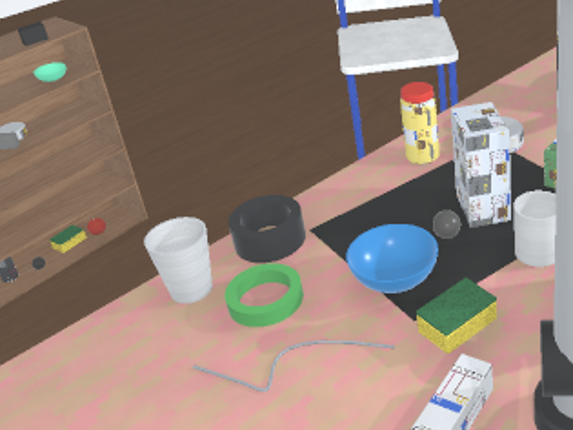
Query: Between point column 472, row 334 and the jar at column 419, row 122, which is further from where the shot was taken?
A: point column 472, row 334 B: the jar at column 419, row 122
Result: B
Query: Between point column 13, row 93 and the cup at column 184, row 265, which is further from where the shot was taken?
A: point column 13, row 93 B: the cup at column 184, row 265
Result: A
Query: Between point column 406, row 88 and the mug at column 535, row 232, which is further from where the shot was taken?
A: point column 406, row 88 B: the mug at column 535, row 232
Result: A
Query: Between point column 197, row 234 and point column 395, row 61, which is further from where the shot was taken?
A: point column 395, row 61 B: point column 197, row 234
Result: A
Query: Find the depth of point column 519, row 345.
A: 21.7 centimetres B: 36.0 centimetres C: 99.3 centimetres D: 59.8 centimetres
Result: C
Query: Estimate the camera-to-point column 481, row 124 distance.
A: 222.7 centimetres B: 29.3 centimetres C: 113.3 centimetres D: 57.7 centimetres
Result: C
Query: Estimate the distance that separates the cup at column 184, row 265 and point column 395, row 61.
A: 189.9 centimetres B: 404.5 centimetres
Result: A
